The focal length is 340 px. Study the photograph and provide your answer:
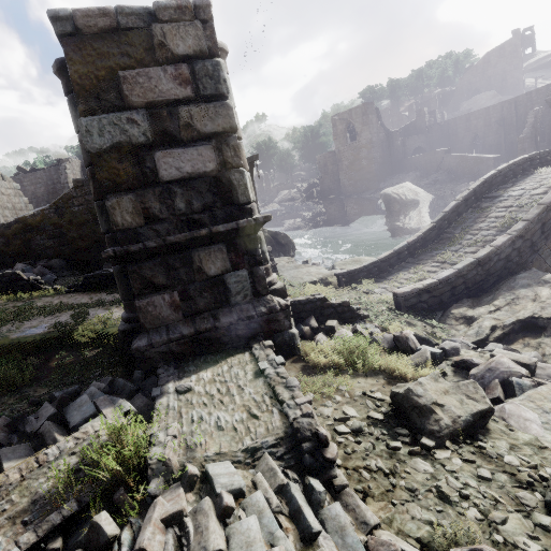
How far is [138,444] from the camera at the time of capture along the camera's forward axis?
397 cm

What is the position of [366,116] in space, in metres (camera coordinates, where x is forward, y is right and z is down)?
(46.47, 11.91, -21.10)

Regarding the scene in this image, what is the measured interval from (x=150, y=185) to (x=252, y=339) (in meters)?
3.41

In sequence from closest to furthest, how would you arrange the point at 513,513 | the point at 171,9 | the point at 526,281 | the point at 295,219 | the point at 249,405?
the point at 513,513
the point at 249,405
the point at 171,9
the point at 526,281
the point at 295,219

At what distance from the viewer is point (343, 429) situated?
15.4 ft

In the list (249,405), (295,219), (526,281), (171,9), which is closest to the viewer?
(249,405)

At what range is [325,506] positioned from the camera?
11.4ft

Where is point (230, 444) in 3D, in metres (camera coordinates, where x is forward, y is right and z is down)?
(4.02, -0.54, 1.98)

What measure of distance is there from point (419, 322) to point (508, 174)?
9.84m

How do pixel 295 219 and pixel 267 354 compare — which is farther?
pixel 295 219

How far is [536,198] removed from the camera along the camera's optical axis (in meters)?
13.0

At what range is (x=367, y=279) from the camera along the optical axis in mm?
13681

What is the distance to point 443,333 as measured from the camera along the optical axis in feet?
31.7

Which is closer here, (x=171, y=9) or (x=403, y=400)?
(x=403, y=400)

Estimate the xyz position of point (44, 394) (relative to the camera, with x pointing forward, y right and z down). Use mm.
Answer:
(5681, -4016, 2068)

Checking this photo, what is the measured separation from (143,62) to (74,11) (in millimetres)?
1170

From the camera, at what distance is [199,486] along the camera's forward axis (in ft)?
11.5

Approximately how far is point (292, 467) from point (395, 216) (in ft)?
106

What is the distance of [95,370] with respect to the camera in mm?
6405

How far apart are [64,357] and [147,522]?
5346mm

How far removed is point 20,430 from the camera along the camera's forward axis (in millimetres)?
4658

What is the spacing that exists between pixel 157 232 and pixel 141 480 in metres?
3.88

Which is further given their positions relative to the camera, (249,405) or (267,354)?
(267,354)
